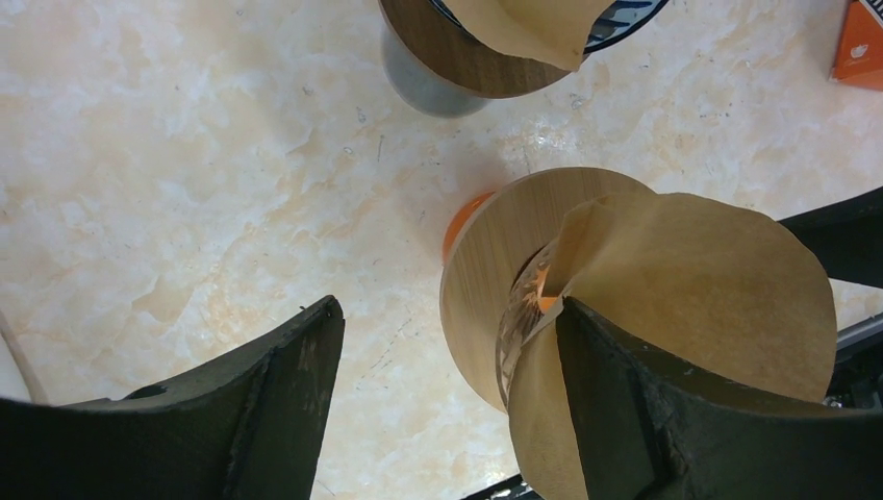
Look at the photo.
How much farther forward along the tool axis is the orange box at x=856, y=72 than the fingertips?
[1] 4.5 inches [2] 9.2 inches
Answer: 2
How far across, left or right, is the brown paper coffee filter at x=537, y=30 from the jaws?
[1] right by 0.9 inches [2] left by 0.9 inches
Answer: 1
If the hand keeps moving straight where it points, how far until the fingertips are level with the brown paper coffee filter at x=537, y=30?
[1] 0.7 inches [2] 1.3 inches [3] 0.3 inches [4] 0.2 inches
Answer: 2
